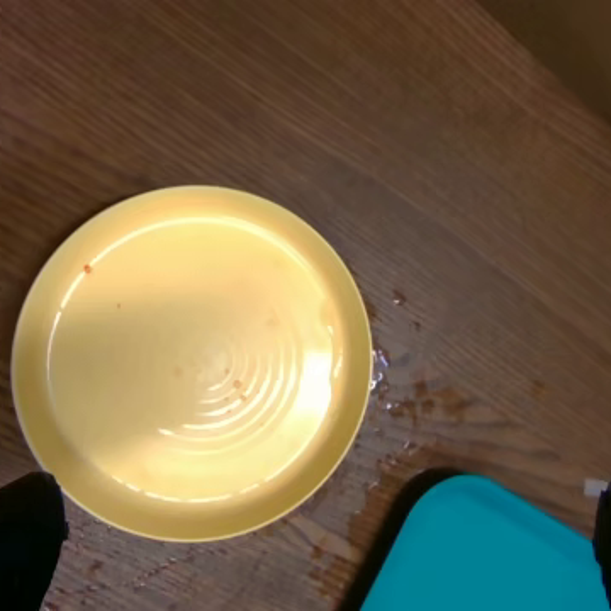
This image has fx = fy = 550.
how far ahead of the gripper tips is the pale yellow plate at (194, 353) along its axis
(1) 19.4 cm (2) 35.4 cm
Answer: (1)
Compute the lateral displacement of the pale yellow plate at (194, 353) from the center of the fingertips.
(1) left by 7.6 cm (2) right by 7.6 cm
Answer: (1)
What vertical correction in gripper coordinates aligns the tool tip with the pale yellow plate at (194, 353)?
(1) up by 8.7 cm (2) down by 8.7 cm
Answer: (2)
